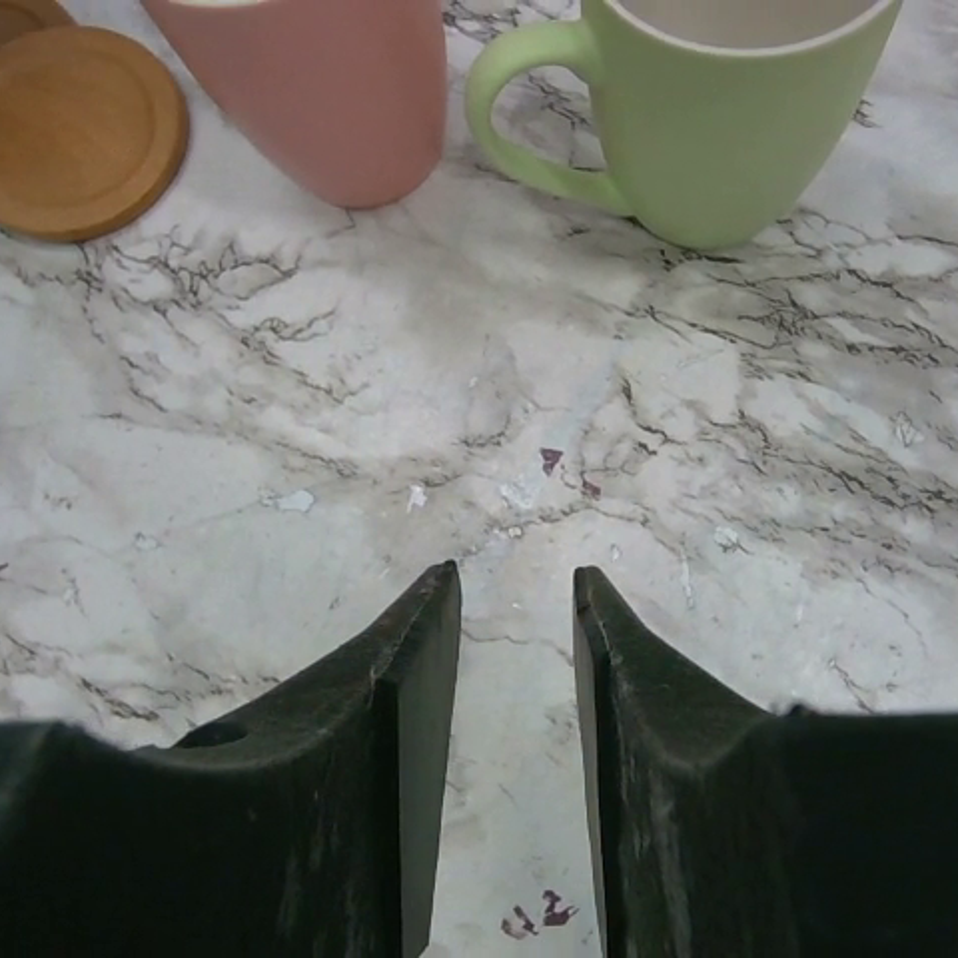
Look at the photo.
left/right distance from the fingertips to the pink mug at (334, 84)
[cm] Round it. 5 cm to the left
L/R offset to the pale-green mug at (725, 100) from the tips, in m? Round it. 0.05 m to the right
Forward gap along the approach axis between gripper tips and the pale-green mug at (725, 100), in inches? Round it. 4 in
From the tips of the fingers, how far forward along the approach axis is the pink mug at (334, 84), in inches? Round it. 6 in
